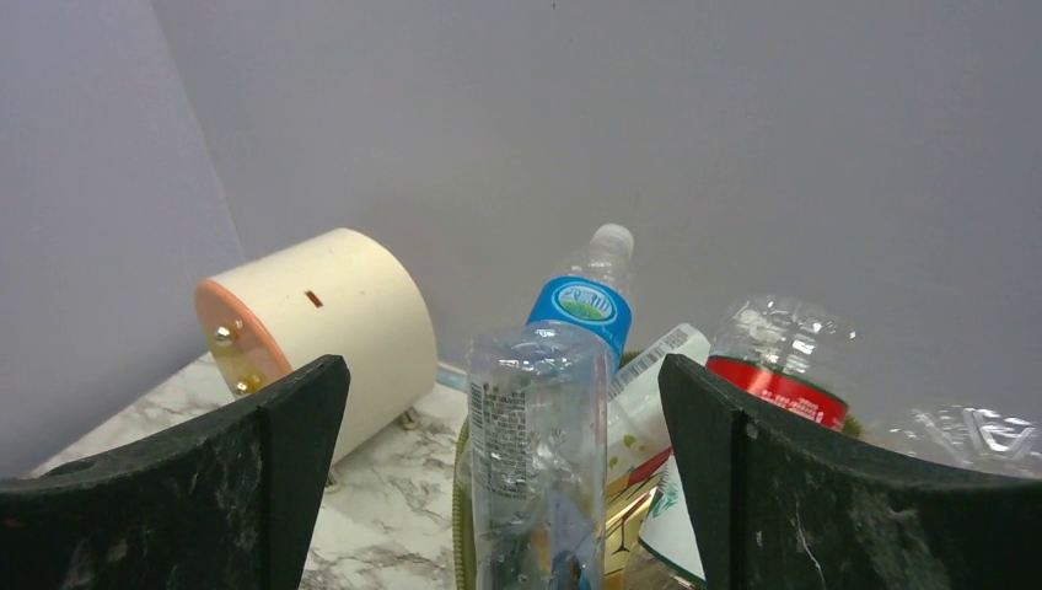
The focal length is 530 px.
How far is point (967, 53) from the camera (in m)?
0.375
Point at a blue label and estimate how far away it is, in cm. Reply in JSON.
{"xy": [576, 301], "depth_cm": 32.8}
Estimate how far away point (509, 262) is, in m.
0.653
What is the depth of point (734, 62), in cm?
44.0
